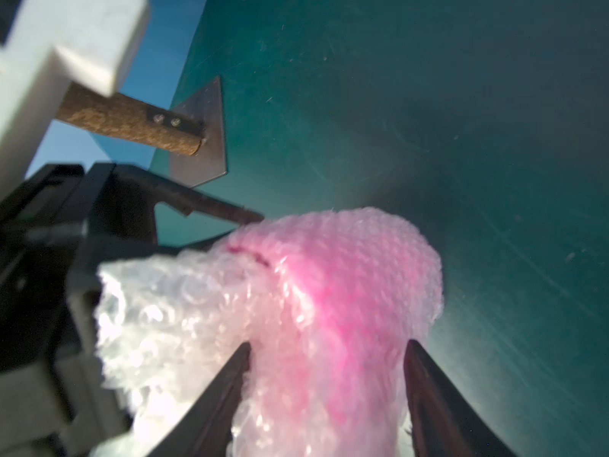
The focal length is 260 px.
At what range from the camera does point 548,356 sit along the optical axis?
0.541ft

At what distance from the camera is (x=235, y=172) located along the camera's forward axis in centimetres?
36.2

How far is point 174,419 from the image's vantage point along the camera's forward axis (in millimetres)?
85

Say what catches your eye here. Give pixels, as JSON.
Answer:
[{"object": "pink goblet", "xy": [333, 301]}]

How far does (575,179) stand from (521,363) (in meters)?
0.12

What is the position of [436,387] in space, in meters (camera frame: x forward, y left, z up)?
(0.073, -0.039, -0.043)

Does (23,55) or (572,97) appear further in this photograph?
(572,97)

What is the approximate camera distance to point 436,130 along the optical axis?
8.27 inches

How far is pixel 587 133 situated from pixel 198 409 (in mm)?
254

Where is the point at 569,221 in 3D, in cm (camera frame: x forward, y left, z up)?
(16.0, -17.8, 0.4)

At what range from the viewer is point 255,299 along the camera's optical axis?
93 mm

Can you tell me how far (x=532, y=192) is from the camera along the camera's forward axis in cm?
17.1

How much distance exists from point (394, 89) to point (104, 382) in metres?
0.27

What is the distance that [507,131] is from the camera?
0.593 feet

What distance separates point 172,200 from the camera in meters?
0.14

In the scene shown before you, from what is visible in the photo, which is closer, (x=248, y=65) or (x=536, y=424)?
(x=536, y=424)

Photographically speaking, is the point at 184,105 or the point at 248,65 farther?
the point at 184,105
